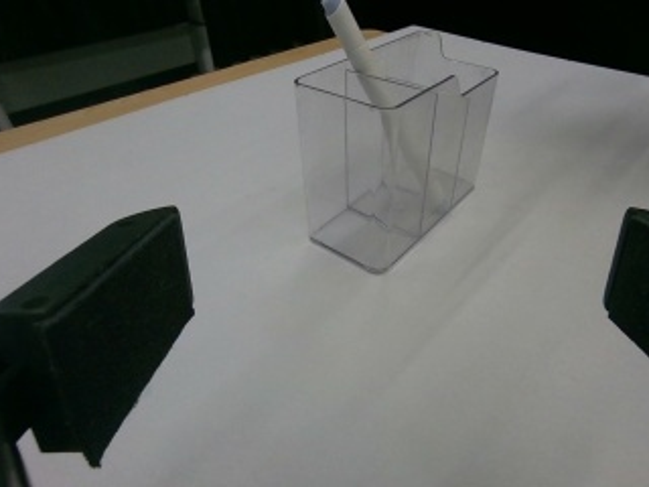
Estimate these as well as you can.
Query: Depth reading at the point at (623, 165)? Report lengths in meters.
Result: 0.343
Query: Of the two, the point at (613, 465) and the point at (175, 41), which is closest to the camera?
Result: point at (613, 465)
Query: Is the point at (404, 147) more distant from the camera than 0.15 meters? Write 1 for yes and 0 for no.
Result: 1
